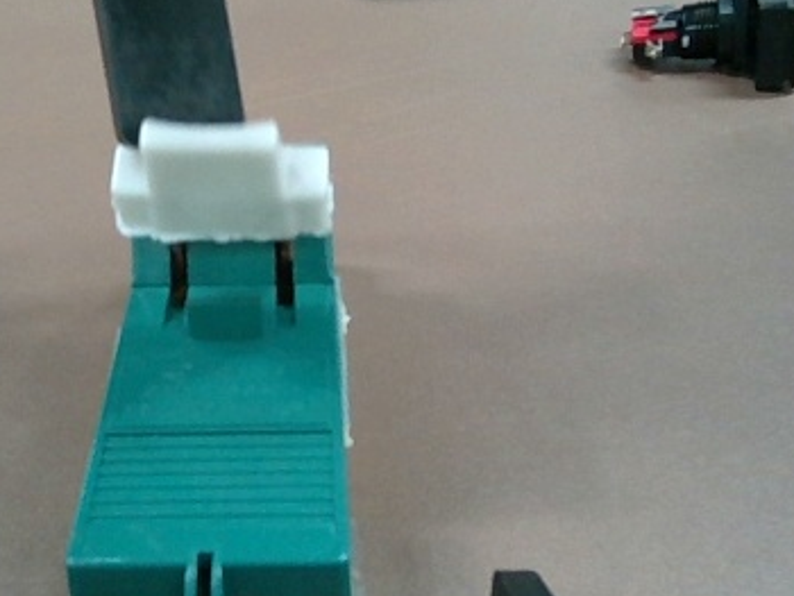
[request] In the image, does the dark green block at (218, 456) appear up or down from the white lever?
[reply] down
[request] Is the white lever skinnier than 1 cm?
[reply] nope
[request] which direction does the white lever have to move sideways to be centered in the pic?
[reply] right
